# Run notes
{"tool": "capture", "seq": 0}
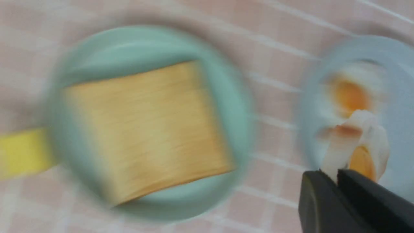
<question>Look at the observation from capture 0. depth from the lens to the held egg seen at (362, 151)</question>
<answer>139mm</answer>
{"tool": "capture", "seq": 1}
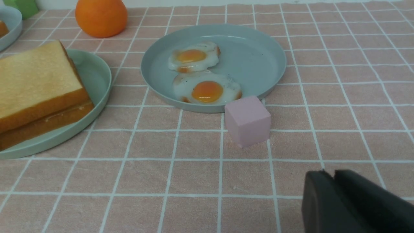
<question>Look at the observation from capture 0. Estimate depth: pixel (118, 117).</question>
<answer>266mm</answer>
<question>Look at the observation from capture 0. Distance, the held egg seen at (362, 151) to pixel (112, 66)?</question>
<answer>230mm</answer>
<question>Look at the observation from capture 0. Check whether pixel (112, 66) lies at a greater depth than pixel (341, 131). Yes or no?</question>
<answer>Yes</answer>
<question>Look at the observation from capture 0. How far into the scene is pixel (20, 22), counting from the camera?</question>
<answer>272mm</answer>
